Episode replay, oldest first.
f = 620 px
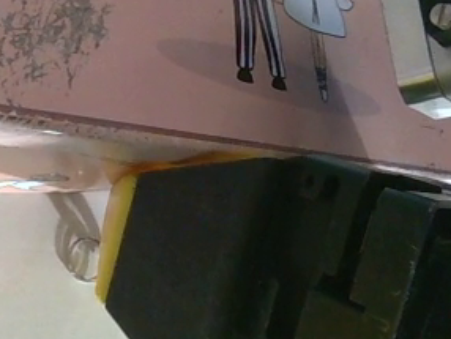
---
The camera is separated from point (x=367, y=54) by 9 inches.
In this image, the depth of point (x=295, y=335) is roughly 5 inches.
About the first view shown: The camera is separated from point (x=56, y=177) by 7 inches.
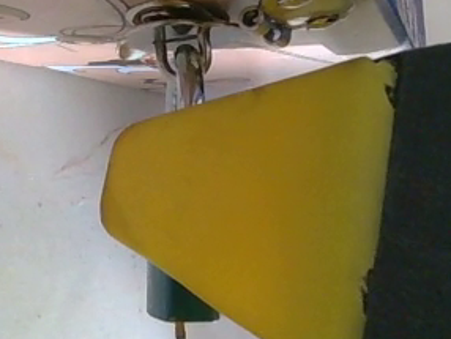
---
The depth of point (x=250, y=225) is 3 inches.
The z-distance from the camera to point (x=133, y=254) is 8 inches.
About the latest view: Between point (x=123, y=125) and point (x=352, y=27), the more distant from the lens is point (x=123, y=125).
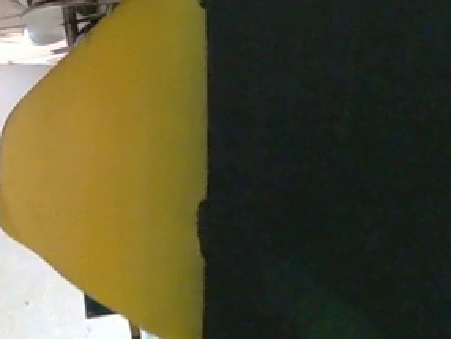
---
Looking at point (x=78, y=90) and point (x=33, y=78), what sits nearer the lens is point (x=78, y=90).
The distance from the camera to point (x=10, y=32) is 4 inches.
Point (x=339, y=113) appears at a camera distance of 2 inches.
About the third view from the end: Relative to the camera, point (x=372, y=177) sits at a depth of 5 inches.
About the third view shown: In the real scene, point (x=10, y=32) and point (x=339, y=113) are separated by 3 inches, point to point.
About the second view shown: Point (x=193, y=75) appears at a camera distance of 4 inches.
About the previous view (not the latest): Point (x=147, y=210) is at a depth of 3 inches.
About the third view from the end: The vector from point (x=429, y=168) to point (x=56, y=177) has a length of 6 inches.
